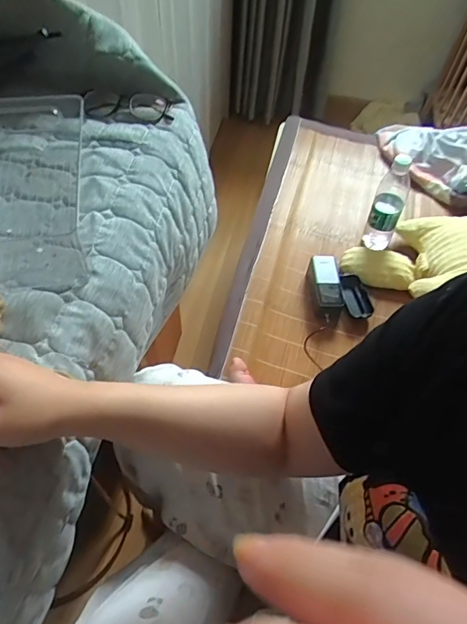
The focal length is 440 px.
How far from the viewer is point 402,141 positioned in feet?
3.690

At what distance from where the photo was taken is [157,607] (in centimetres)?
48.7

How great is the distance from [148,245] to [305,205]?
1.950 ft

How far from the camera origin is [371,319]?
0.894 metres

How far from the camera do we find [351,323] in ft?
2.892

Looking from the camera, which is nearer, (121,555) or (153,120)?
(153,120)

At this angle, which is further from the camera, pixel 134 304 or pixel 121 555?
pixel 121 555

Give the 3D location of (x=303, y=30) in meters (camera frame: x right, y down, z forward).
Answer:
(0.268, -1.074, 1.696)

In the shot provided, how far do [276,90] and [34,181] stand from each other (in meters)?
1.844

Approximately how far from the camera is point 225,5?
177.7 cm

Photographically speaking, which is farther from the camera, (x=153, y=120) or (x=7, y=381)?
(x=153, y=120)

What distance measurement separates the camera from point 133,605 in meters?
0.493

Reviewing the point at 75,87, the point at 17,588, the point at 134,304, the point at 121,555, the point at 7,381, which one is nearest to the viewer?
the point at 7,381

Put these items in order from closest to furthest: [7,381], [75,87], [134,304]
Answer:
1. [7,381]
2. [134,304]
3. [75,87]

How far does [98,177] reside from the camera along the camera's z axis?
0.584 m

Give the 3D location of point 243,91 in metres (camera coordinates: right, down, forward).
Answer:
(0.047, -1.047, 2.113)

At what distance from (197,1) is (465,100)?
88.1 cm

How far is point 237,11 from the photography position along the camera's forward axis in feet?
6.199

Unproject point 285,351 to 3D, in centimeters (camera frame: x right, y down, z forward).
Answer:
(10.0, 7.5, 85.5)

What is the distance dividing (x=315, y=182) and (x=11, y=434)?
93.9cm

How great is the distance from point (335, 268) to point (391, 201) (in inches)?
7.22

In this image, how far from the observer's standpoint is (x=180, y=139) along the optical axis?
0.663 m

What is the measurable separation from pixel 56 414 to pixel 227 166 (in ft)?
5.104
